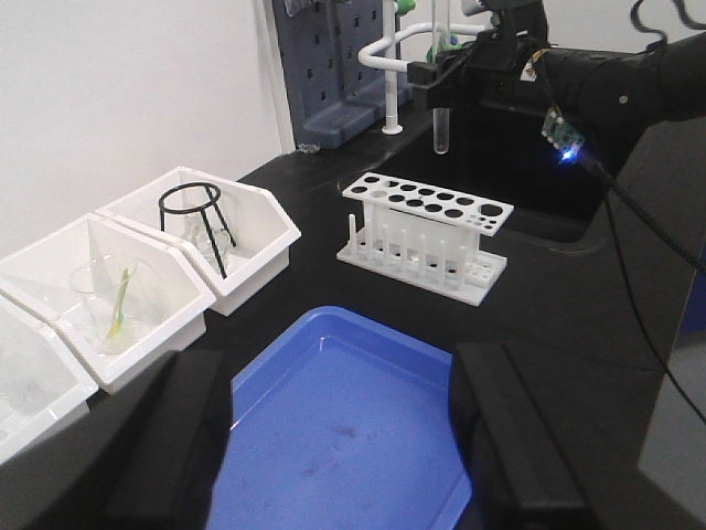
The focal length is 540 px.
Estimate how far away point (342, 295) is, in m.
0.72
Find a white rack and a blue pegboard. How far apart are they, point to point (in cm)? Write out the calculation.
White rack: at (423, 231), depth ≈ 70.6 cm
Blue pegboard: at (334, 93), depth ≈ 115.9 cm
Difference in the image plane ≈ 33.0 cm
Depth difference = 115.9 − 70.6 = 45.3 cm
Straight-line distance = √(difference in the image plane² + depth difference²) = √(33.0² + 45.3²) = 56.0 cm
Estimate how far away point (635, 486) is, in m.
0.08
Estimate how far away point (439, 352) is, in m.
0.58
